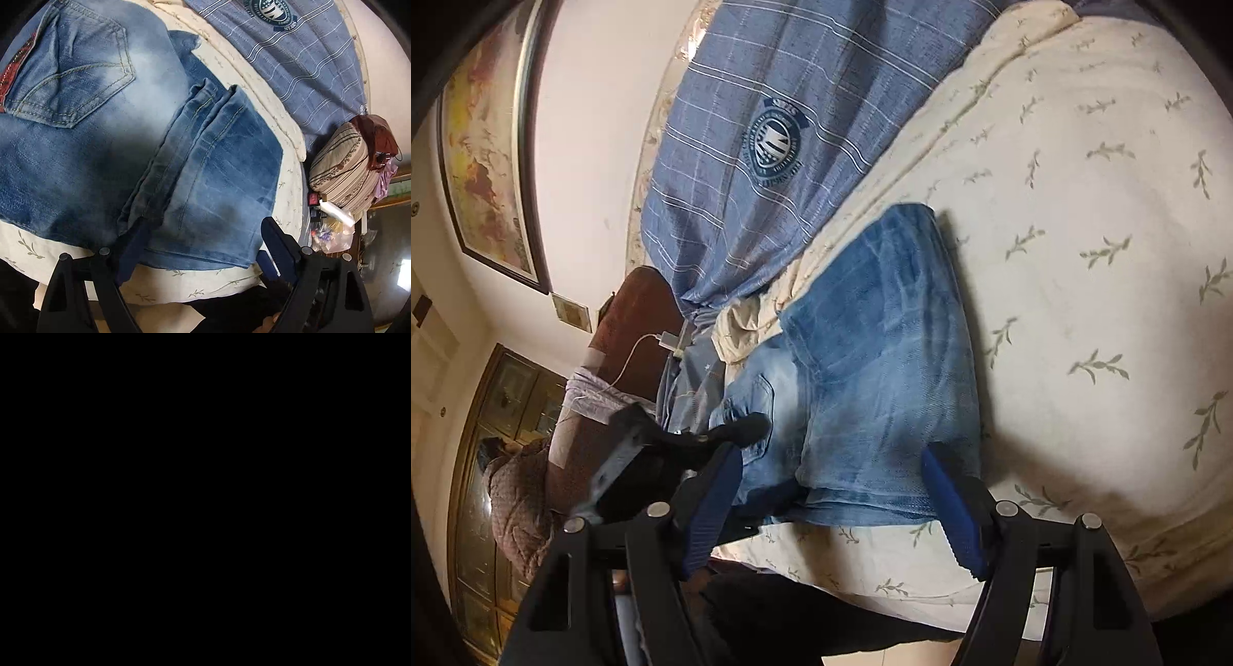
### Give the depth of the blue checked blanket located at [760, 134] relative to the camera. Measure in centimetres. A rough figure will do. Spell it out.
Forty-one centimetres.

### Is the camera closer to pixel [572, 489] than to pixel [915, 573]?
Nope.

### Which of these is closer to the viewer: pixel [691, 388] or pixel [967, 273]?
Pixel [967, 273].

### Need to know the nearer one: pixel [994, 506] or pixel [615, 405].
Pixel [994, 506].

### From the camera, how far is pixel [742, 304] (centimetres)? A rough figure will do. Spell it out.
Sixty-six centimetres.

